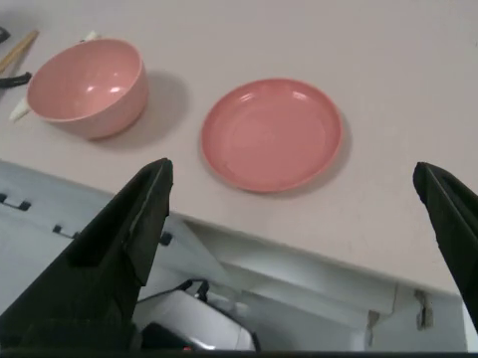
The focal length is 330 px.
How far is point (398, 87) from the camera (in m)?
0.473
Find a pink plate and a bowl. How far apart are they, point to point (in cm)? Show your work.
Pink plate: pixel (271, 129), depth ≈ 44.6 cm
Bowl: pixel (88, 90), depth ≈ 47.4 cm
Offset across the image ≈ 27.3 cm
Depth offset = 47.4 - 44.6 = 2.8 cm
Distance = √(offset across the image² + depth offset²) = √(27.3² + 2.8²) = 27.4 cm
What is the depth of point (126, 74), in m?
0.466
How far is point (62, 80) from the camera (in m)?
0.452
